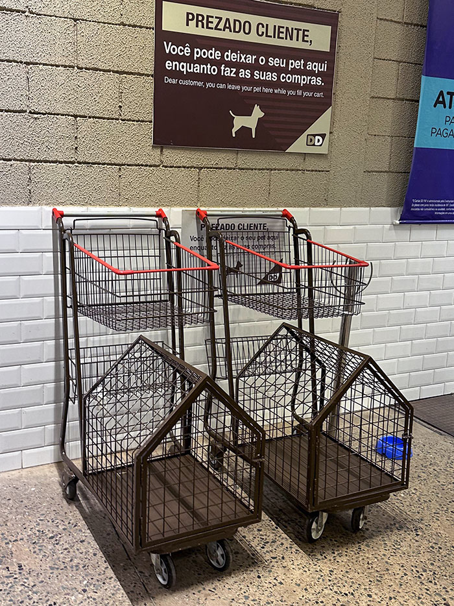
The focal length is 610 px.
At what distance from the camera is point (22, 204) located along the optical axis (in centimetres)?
270

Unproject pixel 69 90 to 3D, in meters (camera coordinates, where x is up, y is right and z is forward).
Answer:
(0.92, -0.69, 2.67)

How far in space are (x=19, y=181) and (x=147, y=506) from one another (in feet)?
4.94

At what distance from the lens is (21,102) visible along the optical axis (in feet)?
8.54

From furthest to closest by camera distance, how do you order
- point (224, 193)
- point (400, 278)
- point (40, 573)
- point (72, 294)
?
point (400, 278) → point (224, 193) → point (72, 294) → point (40, 573)

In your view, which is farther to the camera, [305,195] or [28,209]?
[305,195]

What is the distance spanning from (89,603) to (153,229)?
1.65m

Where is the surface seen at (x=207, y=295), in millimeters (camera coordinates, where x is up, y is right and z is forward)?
(38, -98, 3141)

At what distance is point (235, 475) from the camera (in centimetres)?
217

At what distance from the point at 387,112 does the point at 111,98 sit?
1.59 metres

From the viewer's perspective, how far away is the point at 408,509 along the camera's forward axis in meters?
2.71

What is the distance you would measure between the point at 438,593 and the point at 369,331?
5.73 ft

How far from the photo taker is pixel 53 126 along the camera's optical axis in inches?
105

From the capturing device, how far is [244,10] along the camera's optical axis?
293 cm

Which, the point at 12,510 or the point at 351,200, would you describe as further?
the point at 351,200

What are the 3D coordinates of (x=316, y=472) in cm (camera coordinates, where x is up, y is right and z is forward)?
(-63, 33, 230)

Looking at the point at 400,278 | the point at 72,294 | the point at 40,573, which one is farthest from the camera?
the point at 400,278

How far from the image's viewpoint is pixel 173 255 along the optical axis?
10.0 feet

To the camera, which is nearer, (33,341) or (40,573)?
(40,573)

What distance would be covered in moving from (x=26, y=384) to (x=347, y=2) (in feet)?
8.24

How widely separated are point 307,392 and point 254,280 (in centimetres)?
73

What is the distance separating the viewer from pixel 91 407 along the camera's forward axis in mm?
2982

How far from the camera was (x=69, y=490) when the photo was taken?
103 inches
